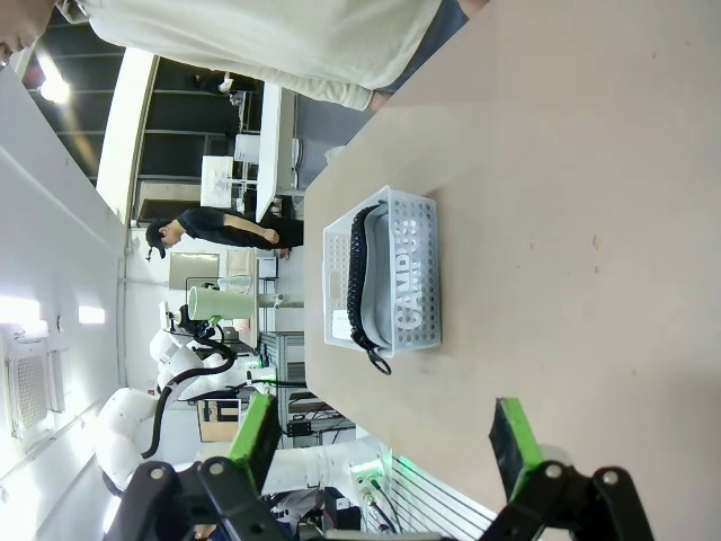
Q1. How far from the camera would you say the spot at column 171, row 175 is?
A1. 4547mm

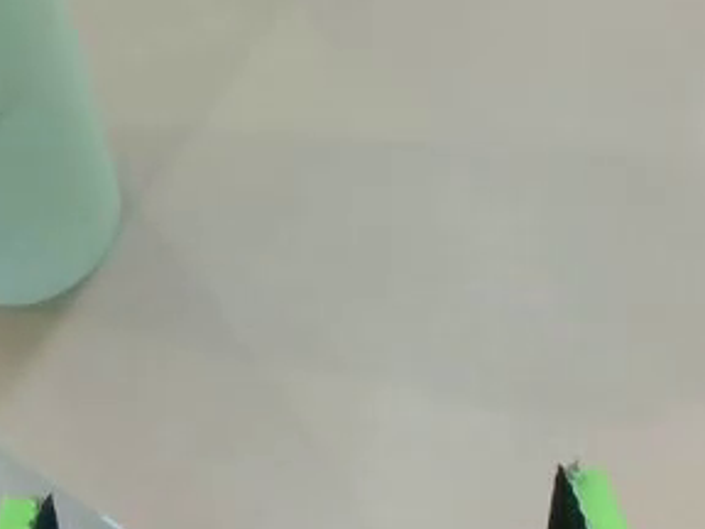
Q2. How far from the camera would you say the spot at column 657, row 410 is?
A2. 264mm

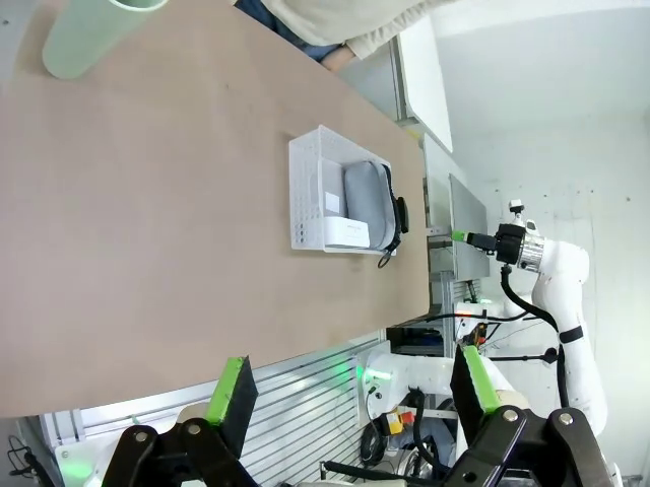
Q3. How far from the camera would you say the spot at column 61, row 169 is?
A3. 313mm

